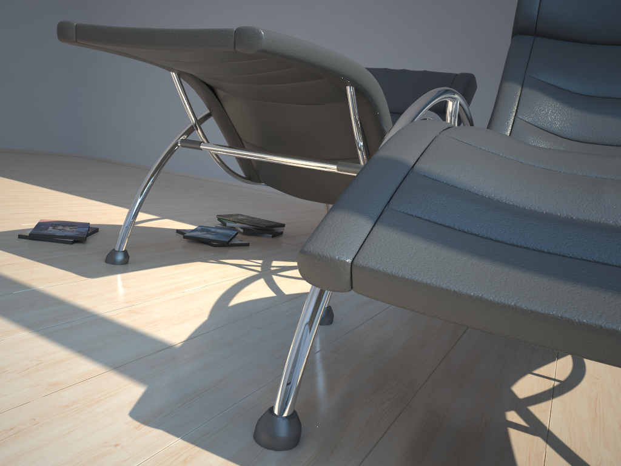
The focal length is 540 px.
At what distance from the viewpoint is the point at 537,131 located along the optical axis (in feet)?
5.61

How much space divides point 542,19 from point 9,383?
197 centimetres

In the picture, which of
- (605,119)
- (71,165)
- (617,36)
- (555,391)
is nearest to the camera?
(555,391)

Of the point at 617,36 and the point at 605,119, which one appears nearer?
the point at 605,119

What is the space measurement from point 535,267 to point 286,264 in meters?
1.58

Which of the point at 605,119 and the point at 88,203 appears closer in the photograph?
the point at 605,119

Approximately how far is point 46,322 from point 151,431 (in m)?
0.52

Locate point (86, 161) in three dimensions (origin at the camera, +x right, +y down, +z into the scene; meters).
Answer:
(-2.46, -0.78, 5.90)

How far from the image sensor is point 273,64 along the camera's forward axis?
4.27 ft

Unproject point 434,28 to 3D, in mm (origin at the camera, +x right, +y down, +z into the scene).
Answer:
(1031, -1696, 4470)

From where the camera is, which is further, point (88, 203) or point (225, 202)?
point (225, 202)

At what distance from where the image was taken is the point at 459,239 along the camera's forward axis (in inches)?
25.0

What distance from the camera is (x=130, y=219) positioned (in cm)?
181

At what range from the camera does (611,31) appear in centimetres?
186

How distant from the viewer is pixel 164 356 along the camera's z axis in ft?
3.63

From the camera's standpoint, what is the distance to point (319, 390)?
1.05m

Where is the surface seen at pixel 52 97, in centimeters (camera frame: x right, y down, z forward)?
(-289, -152, 603)

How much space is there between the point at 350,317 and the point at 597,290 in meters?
1.05

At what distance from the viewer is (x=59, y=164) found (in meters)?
5.08

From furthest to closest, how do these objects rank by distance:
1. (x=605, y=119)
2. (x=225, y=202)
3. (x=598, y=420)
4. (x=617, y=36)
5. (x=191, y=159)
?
(x=191, y=159) > (x=225, y=202) > (x=617, y=36) > (x=605, y=119) > (x=598, y=420)

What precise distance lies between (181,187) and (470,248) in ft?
13.7

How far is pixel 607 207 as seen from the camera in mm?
714

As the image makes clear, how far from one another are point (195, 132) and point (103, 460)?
16.9 ft
